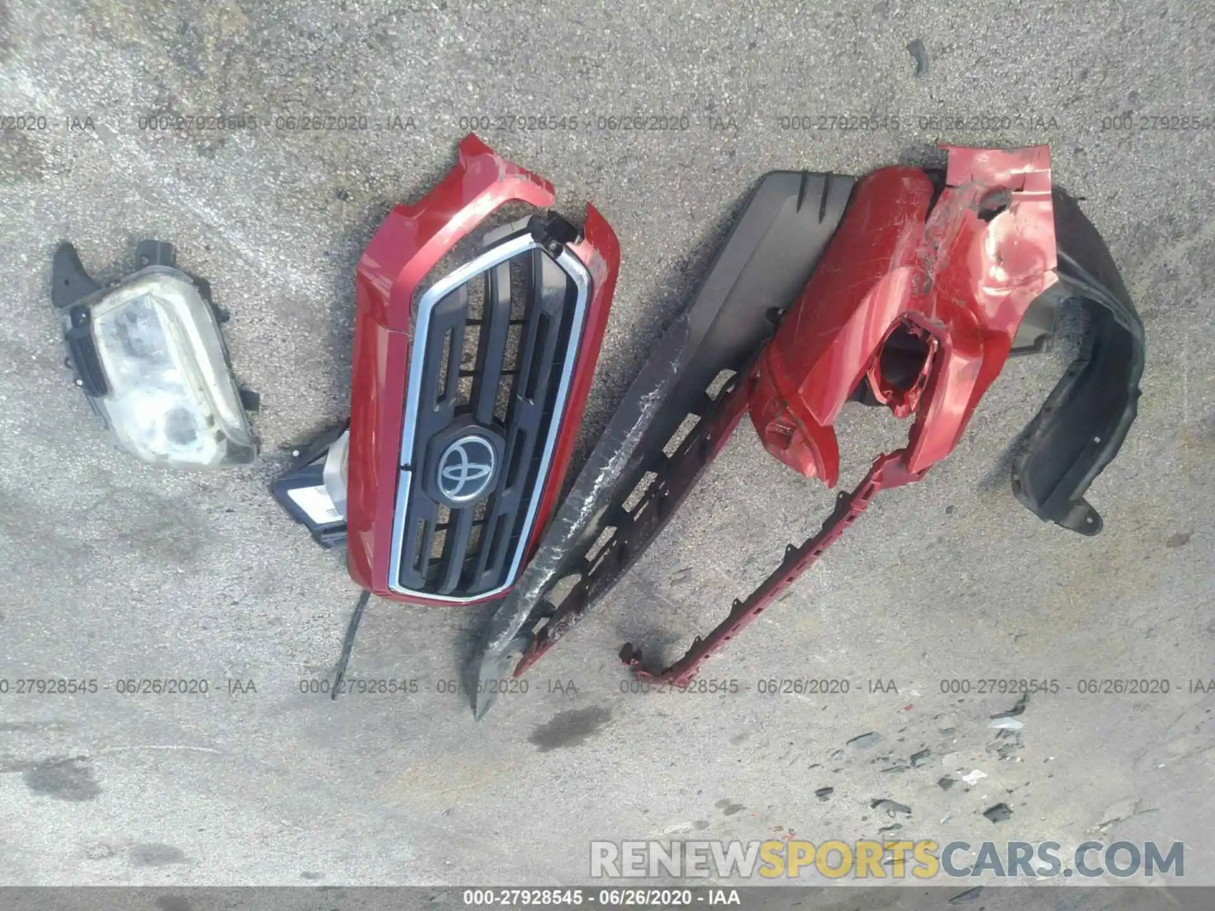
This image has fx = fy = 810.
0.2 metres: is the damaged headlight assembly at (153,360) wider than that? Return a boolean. true
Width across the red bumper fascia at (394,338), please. 0.51 metres
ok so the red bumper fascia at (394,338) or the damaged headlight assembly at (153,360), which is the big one the red bumper fascia
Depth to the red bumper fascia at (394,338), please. 1.67 metres
